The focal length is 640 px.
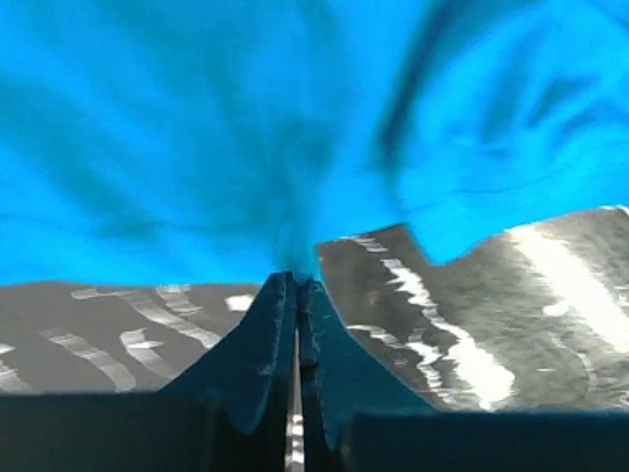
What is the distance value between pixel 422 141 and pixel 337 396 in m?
0.07

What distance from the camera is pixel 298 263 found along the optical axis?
15.9 centimetres

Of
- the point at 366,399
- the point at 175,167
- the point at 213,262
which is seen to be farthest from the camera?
the point at 213,262

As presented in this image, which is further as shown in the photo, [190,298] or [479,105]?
[190,298]

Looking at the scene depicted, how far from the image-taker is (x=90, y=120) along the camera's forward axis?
0.455ft

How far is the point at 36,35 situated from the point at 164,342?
0.10m

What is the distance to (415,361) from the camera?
0.20 meters

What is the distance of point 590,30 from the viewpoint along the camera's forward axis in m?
0.12

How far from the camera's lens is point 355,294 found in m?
0.18

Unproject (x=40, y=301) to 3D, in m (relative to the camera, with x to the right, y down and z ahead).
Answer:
(-0.080, 0.019, 0.186)

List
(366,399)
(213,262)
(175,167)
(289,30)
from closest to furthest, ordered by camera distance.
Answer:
1. (366,399)
2. (289,30)
3. (175,167)
4. (213,262)

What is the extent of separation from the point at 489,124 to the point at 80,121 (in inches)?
3.47

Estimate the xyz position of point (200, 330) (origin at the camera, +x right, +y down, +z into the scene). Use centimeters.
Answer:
(-3.5, 2.8, 19.4)

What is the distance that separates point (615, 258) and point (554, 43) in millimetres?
75

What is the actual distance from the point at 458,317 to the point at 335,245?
4.6 cm

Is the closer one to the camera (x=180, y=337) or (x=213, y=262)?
(x=213, y=262)

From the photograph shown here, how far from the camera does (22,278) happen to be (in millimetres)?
172

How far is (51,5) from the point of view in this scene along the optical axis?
12.3 cm

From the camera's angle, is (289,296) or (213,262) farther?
(213,262)

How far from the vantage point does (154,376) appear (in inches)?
8.28

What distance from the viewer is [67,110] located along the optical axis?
137 millimetres

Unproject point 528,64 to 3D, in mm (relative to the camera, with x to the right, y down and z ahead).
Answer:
(41, -33, 121)

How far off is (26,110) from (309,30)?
0.07 meters
